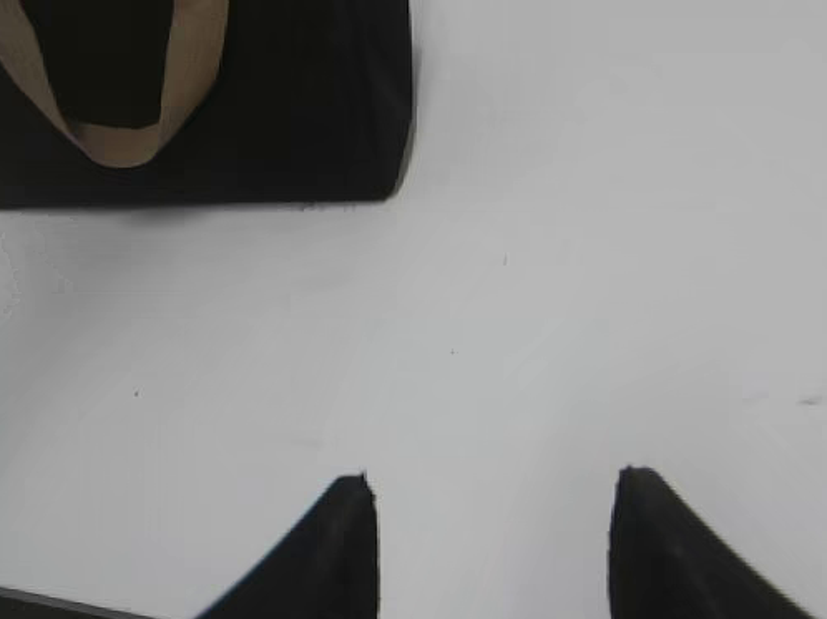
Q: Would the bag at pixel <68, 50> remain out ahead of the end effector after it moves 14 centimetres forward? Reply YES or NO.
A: YES
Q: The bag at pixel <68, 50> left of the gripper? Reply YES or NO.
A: YES
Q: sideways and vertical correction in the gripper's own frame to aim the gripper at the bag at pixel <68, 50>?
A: left: 19.9 centimetres / up: 4.9 centimetres
